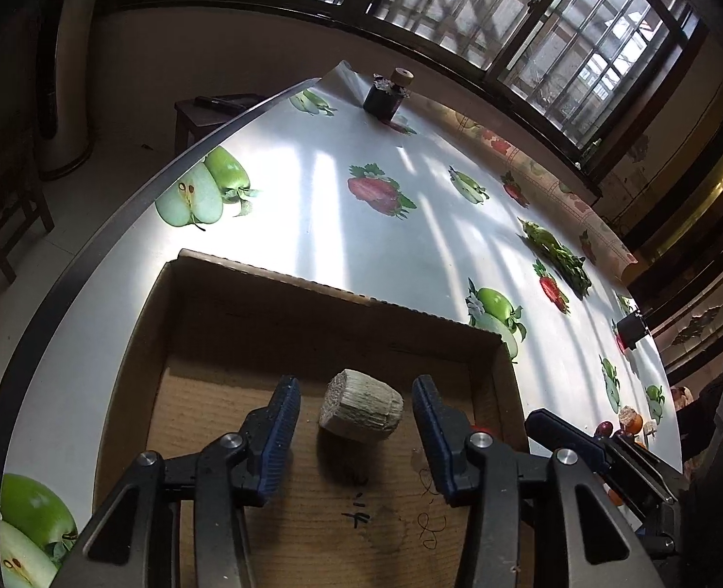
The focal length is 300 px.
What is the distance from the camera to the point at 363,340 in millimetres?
173

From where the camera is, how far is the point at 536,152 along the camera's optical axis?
1.005 metres

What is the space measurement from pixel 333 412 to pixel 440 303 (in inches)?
5.64

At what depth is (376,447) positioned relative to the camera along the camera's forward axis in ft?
0.462

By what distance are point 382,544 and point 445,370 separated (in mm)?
114

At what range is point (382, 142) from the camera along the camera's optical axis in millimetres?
372

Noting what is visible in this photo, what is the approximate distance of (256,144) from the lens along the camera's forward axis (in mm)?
232

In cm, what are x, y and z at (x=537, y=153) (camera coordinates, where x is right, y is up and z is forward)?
(74.8, 60.2, 101.0)

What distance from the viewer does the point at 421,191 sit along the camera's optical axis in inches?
12.85

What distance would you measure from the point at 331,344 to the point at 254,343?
0.043 meters

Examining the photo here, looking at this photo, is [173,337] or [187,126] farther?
[187,126]

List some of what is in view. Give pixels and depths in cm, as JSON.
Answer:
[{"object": "cylinder", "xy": [361, 412], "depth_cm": 11.4}, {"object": "shallow cardboard box", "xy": [242, 288], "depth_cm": 13.9}]

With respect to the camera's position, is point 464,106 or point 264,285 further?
point 464,106

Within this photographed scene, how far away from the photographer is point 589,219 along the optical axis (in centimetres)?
53.7

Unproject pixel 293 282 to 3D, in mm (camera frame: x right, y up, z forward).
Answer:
(-33, 6, 142)

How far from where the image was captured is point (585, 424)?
22.7 centimetres

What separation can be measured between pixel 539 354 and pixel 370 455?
208 millimetres

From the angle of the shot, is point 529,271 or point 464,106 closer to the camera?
point 529,271
